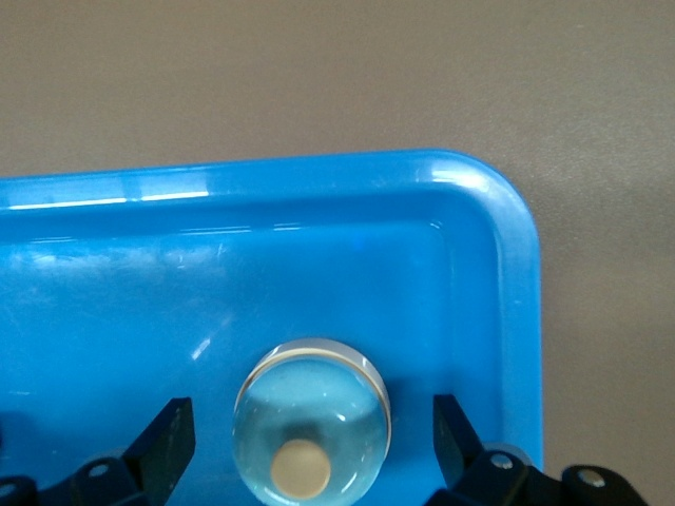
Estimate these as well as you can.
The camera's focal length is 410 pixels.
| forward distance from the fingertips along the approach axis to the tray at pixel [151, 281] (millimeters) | 20 |
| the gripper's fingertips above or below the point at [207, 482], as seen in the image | above |
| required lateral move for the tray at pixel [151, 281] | left |
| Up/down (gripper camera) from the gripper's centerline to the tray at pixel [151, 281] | up |
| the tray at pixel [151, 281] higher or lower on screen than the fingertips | higher |
